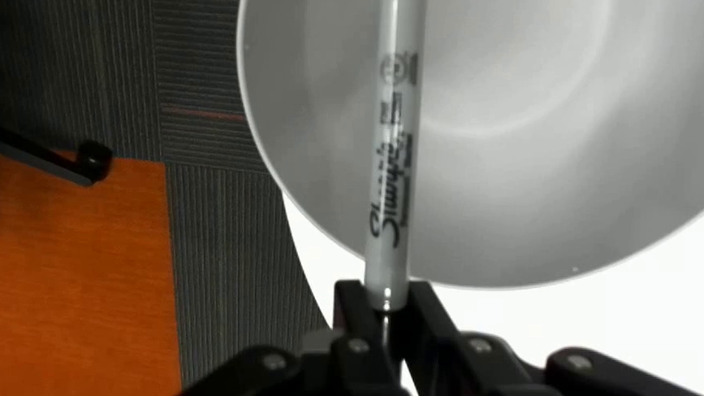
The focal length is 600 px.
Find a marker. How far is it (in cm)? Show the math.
Pixel: (392, 138)
Opposite edges: (374, 134), (416, 137)
Span in pixels = √((416 - 374)² + (137 - 134)²) = 42 px
Physical span ≈ 1.0 cm
Depth = focal length × physical span / span in pixels = 600 × 1.0 / 42 = 14.3 cm
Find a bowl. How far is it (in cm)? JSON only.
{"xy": [562, 236], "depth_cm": 23.3}
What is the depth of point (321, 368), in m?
0.128
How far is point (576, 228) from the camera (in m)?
0.231
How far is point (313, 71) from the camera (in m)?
0.238
